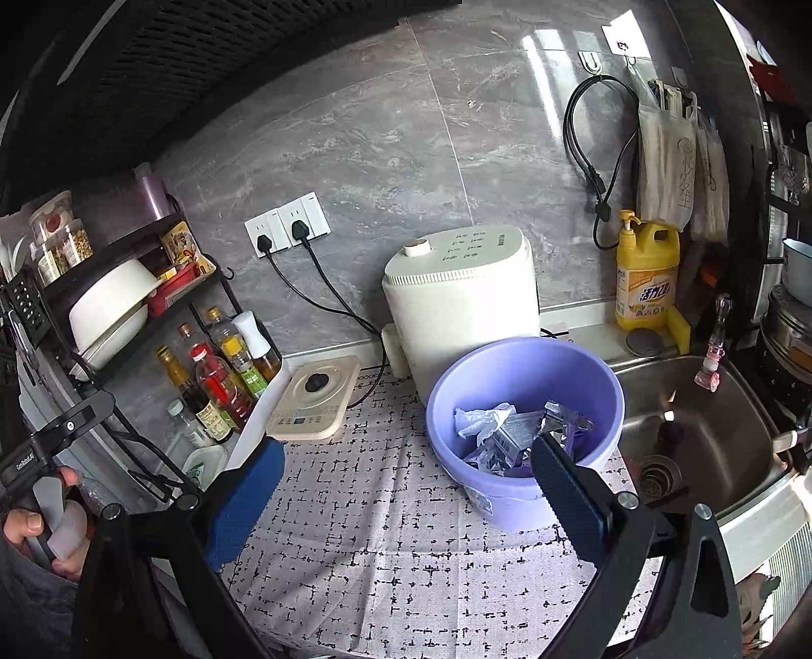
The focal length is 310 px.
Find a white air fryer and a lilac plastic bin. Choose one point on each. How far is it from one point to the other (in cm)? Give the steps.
White air fryer: at (461, 289), depth ~ 34.8 cm
Lilac plastic bin: at (526, 371), depth ~ 36.2 cm
Gap in the image plane ~ 12.7 cm
Depth gap = 36.2 - 34.8 = 1.4 cm
Total distance = sqrt(gap in the image plane**2 + depth gap**2) = sqrt(12.7**2 + 1.4**2) = 12.8 cm
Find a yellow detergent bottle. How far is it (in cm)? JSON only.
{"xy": [649, 252], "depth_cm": 41.5}
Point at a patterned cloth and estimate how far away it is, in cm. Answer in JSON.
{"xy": [368, 554], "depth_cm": 33.8}
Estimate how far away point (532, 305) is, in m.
0.377
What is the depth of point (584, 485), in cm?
7.1
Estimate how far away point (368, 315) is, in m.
0.659
